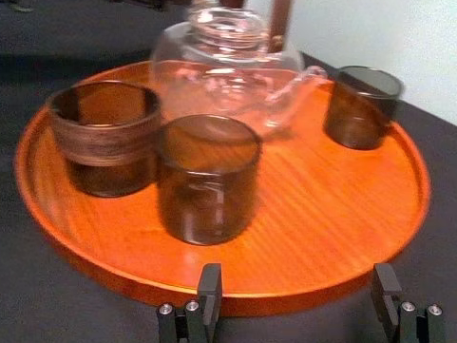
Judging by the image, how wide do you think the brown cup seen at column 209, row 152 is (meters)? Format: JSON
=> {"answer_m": 0.057}
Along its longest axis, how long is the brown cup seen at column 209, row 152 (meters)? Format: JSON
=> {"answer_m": 0.085}
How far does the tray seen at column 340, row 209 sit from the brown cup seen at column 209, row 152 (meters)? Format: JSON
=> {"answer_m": 0.107}
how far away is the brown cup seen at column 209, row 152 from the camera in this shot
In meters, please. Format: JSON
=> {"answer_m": 0.269}
